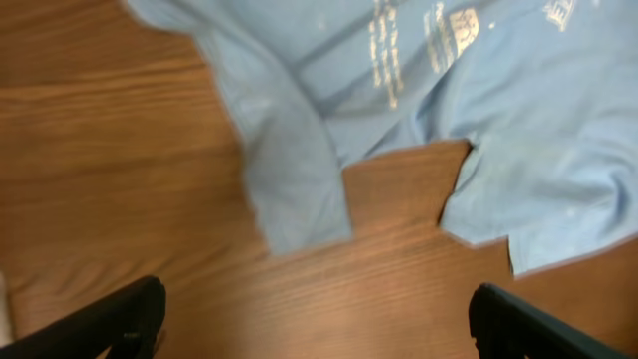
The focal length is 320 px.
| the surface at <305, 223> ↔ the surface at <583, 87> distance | 27 cm |
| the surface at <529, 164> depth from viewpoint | 29 cm |
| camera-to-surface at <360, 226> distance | 30 cm |
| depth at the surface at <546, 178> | 29 cm |
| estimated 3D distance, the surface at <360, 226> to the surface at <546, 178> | 18 cm |
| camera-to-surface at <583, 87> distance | 28 cm |
